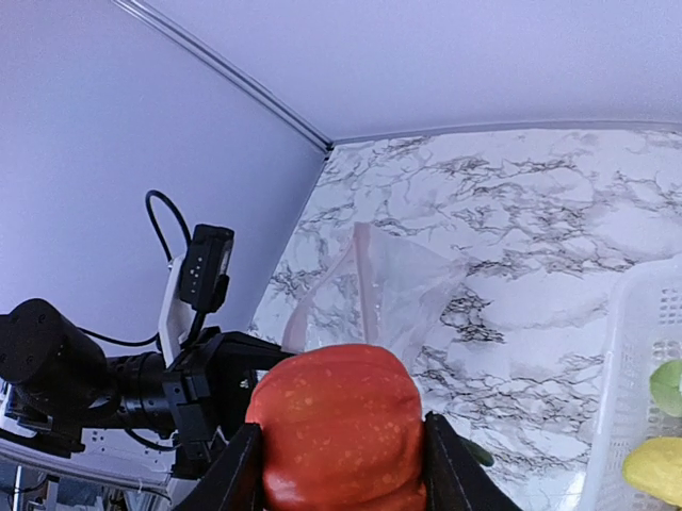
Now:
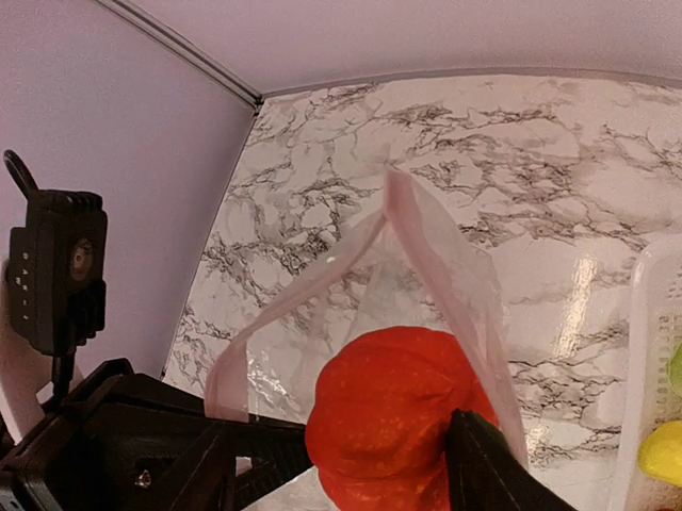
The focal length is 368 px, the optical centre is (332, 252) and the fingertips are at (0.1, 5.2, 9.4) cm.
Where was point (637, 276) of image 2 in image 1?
[616, 296]
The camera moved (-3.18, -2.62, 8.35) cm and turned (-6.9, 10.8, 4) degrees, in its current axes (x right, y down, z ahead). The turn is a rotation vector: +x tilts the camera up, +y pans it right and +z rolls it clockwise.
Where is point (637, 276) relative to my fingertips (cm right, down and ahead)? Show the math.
Match in image 1: (616, 296)
Lens distortion: too large to triangulate
Estimated depth ≈ 19.8 cm
Right of the camera ≈ 21.7 cm
Down from the camera ≈ 1.7 cm
Offset = (right, down, depth) - fingertips = (21.7, 1.7, 19.8) - (0.1, 5.2, 9.4) = (21.6, -3.5, 10.4) cm
If I closed now, would that point be between the fingertips? no
